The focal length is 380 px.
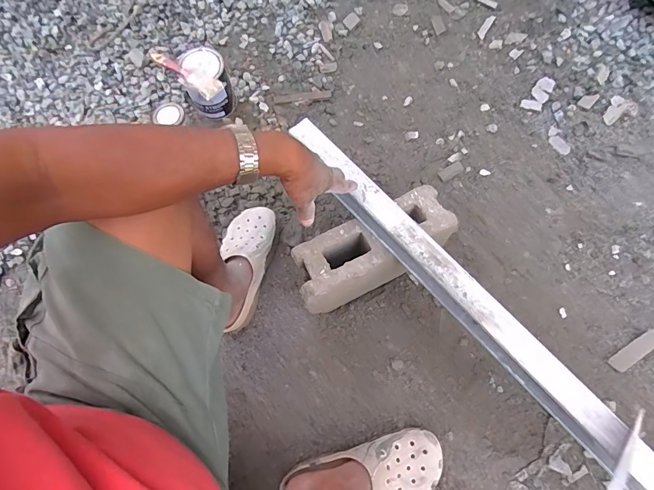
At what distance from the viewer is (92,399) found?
0.392 meters

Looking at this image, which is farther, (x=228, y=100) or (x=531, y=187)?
(x=228, y=100)

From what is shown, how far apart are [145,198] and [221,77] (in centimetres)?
61.0

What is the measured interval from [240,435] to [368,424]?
0.246 metres

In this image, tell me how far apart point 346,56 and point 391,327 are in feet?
2.420

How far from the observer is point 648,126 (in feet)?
2.775

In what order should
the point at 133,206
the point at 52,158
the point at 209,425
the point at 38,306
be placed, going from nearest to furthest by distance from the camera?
the point at 52,158 → the point at 133,206 → the point at 38,306 → the point at 209,425

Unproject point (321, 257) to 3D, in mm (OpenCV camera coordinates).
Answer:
(-9, 22, 659)

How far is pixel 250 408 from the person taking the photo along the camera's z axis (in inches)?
29.53

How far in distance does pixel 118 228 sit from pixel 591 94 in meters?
1.031

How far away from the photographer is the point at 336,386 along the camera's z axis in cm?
75.9

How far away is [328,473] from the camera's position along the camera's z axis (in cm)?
62.6

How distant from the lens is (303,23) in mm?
1087

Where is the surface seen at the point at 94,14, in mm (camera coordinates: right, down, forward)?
(-701, -696, 1161)

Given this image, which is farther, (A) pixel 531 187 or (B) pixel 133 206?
(A) pixel 531 187

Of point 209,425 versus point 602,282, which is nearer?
point 209,425

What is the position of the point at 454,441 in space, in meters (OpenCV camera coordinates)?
(0.234, 0.363, 0.706)

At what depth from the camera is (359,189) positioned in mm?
609

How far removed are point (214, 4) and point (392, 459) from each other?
1230 millimetres

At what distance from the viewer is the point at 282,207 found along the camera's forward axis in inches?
36.22

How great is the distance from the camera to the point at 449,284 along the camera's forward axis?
22.04 inches

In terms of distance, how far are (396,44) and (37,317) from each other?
101.9 cm

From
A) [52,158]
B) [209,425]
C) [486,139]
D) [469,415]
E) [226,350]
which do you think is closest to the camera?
[52,158]
